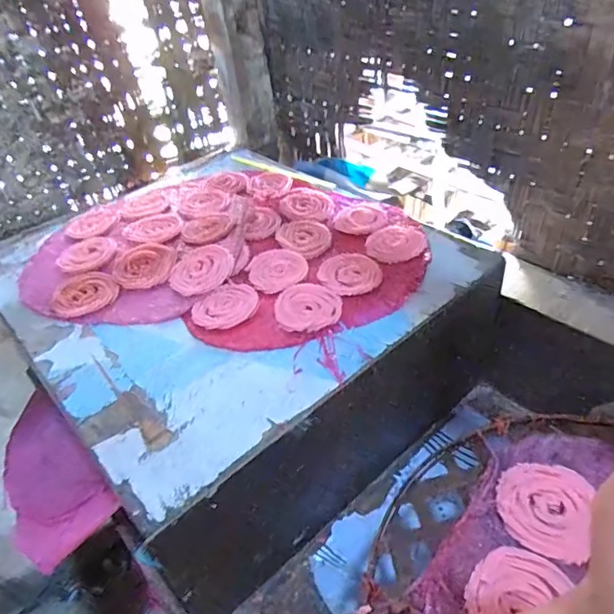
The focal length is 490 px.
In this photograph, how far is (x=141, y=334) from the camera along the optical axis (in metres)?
0.59

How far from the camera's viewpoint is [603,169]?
68.5 cm

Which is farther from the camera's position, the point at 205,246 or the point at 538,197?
the point at 538,197

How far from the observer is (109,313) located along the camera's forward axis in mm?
618

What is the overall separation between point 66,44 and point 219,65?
0.32 meters

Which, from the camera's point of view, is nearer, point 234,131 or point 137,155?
point 137,155

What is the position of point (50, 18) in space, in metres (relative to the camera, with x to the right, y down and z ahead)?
(-0.467, -0.524, 0.897)

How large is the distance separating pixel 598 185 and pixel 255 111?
2.514ft

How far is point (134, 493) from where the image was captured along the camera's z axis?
1.384 feet

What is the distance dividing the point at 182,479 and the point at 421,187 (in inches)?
32.81

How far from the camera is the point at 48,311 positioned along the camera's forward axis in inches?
24.12

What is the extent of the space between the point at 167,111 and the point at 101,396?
797 millimetres

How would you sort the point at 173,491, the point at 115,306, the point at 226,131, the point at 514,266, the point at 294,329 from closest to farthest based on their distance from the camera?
the point at 173,491
the point at 294,329
the point at 115,306
the point at 514,266
the point at 226,131

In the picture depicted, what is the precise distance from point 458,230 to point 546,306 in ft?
0.85

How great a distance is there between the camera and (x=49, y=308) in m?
0.62

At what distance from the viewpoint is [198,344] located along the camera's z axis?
56.2 cm

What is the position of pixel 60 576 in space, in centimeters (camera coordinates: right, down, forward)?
(-65.1, 71.1, 130.3)

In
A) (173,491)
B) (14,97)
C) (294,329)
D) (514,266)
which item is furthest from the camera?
(14,97)

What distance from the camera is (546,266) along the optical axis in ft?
2.77

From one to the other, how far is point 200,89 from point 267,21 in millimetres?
211

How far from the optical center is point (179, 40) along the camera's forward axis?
1.05 m

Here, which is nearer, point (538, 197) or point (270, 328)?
point (270, 328)

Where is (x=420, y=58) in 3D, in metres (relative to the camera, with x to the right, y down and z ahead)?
(0.194, -0.425, 0.843)
